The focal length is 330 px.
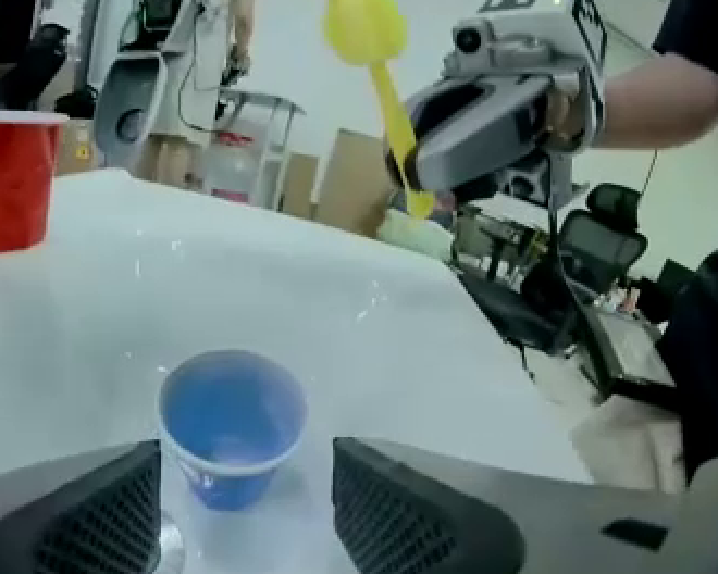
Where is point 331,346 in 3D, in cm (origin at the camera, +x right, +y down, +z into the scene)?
(-1.5, 3.4, 18.7)

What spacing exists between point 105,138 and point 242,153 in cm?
68.3

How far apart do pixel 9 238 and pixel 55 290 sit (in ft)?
0.147

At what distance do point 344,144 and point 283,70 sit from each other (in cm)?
67.3

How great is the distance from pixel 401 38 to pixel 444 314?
195 mm

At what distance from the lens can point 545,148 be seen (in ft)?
0.694

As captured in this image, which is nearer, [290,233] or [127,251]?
[127,251]

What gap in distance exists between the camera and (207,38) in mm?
1040

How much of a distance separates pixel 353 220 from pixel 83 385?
2342 millimetres

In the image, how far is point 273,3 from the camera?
1.800 m

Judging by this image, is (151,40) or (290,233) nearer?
(290,233)

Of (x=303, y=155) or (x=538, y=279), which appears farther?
(x=303, y=155)

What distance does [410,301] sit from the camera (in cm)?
27.1

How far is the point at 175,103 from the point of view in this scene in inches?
43.09

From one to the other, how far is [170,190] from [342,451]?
343 mm

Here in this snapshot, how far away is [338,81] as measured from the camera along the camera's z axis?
206.1 cm

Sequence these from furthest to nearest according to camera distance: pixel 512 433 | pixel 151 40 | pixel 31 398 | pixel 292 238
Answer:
pixel 151 40
pixel 292 238
pixel 512 433
pixel 31 398

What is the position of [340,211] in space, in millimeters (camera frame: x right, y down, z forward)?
(-121, -539, 2356)

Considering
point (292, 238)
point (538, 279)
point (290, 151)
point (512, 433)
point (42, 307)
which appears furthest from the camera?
point (290, 151)

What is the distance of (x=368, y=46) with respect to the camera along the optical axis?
12.4cm

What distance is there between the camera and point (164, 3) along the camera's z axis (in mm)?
879

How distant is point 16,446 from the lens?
0.210 ft

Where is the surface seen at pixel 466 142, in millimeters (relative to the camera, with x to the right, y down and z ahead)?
(55, -69, 158)
